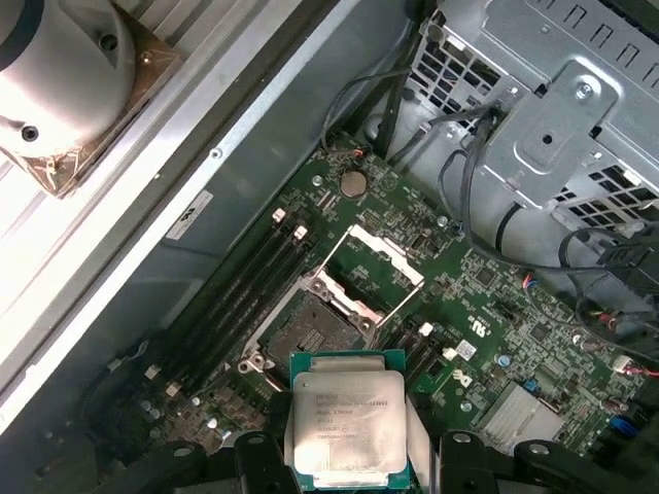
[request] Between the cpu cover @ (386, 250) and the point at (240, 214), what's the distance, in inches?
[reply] 4.4 inches
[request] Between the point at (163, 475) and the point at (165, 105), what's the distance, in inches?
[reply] 12.7 inches
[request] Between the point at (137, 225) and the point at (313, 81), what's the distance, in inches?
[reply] 4.8 inches
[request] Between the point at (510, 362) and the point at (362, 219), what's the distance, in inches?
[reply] 6.1 inches
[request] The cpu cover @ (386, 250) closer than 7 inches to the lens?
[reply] no
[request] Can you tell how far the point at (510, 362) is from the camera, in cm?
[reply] 30.6 centimeters
